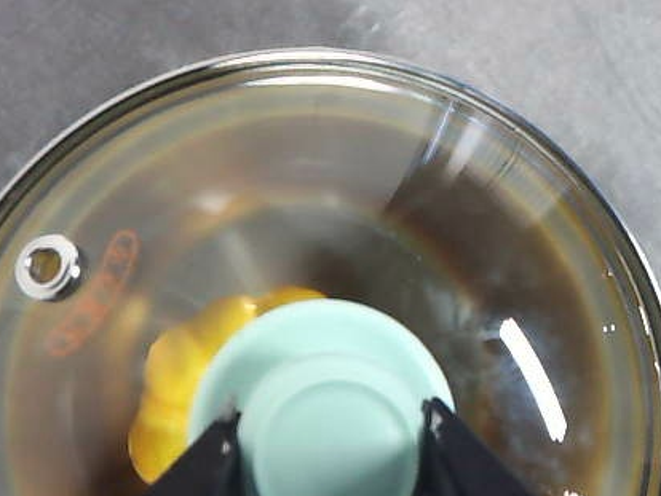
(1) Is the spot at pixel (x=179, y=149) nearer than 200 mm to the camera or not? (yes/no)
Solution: Yes
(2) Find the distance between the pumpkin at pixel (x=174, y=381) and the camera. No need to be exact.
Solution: In this image, the depth of the pumpkin at pixel (x=174, y=381) is roughly 151 mm.
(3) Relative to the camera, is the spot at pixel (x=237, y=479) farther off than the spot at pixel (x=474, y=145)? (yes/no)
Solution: No
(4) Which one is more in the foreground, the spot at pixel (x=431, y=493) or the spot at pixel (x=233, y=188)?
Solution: Depth-wise, of the spot at pixel (x=431, y=493) and the spot at pixel (x=233, y=188), the nearer is the spot at pixel (x=431, y=493).
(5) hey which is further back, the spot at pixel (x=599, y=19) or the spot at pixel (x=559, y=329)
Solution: Given the spot at pixel (x=599, y=19) and the spot at pixel (x=559, y=329), the farther one from the lens is the spot at pixel (x=599, y=19).
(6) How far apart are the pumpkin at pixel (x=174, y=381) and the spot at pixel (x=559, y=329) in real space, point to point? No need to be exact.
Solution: The segment joining the pumpkin at pixel (x=174, y=381) and the spot at pixel (x=559, y=329) has a length of 82 mm.
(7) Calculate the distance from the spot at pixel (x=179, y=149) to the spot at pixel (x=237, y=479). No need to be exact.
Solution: The real-world distance between the spot at pixel (x=179, y=149) and the spot at pixel (x=237, y=479) is approximately 71 mm.
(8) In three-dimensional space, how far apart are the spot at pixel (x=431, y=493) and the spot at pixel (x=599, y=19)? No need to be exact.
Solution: Between the spot at pixel (x=431, y=493) and the spot at pixel (x=599, y=19), the distance is 269 mm.
